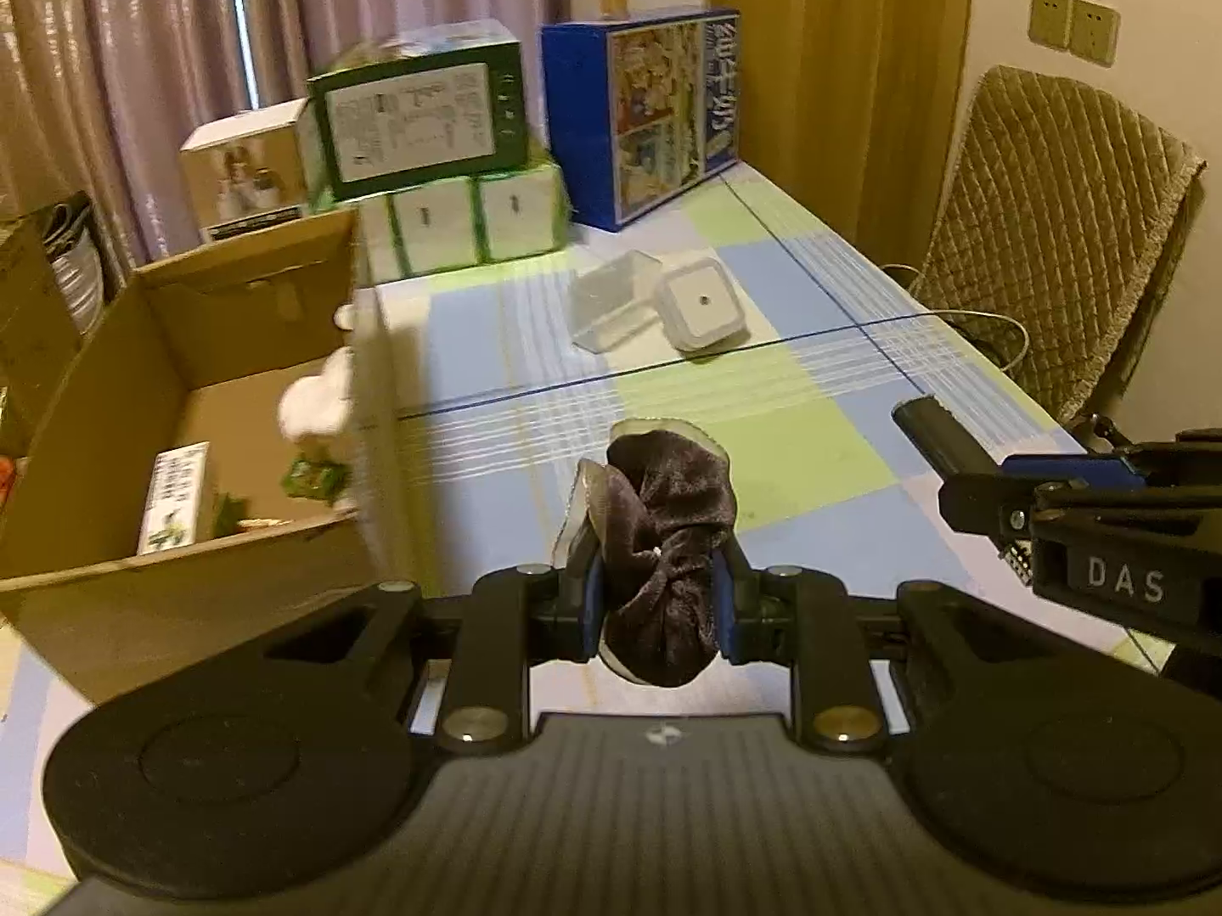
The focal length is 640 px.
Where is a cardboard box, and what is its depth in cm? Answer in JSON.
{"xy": [644, 92], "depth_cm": 63.2}
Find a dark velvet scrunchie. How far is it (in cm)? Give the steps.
Location: (662, 502)
Edge pixels: (662, 429), (662, 685)
Span in the image = 685 − 429 = 256 px
True span ≈ 5.9 cm
Distance = focal length × true span / span in the image = 640 × 5.9 / 256 = 14.8 cm
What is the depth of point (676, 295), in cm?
49.2
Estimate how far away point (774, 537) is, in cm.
36.7
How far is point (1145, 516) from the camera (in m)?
0.094
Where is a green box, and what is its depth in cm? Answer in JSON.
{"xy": [417, 108], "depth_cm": 51.7}
